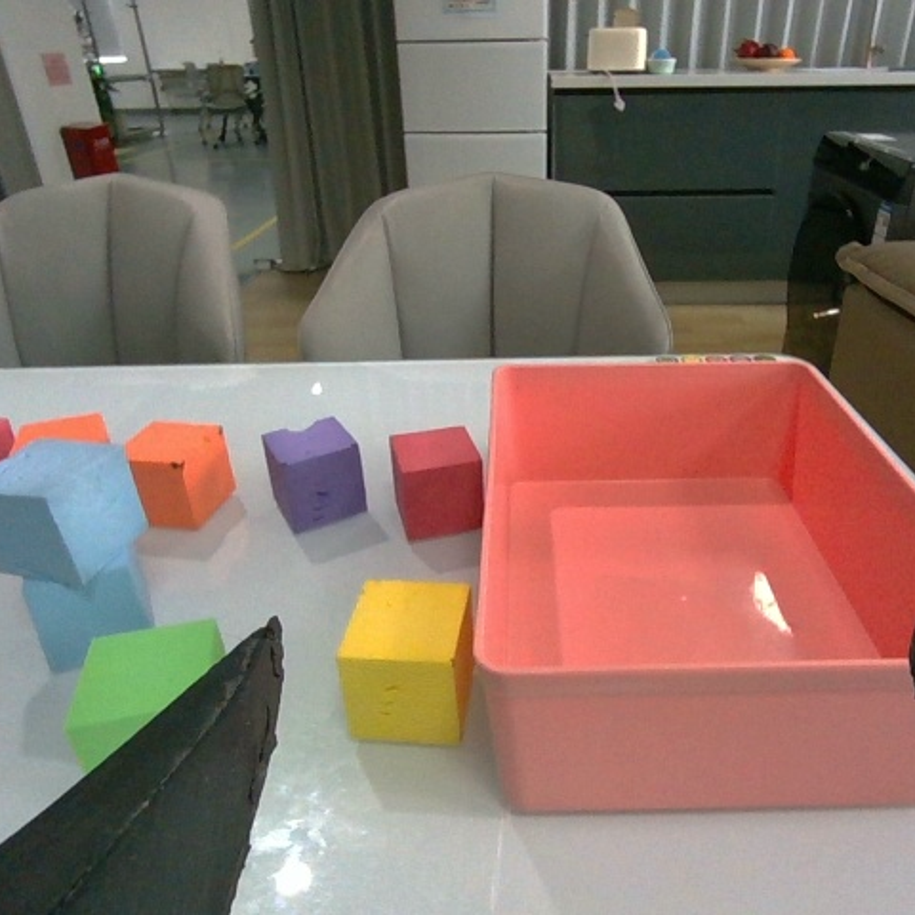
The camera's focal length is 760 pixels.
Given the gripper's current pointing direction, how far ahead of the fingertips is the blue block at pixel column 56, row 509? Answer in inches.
10.2 inches
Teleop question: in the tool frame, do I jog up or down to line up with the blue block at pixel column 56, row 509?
down
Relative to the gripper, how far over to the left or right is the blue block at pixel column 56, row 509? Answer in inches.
9.8 inches to the left
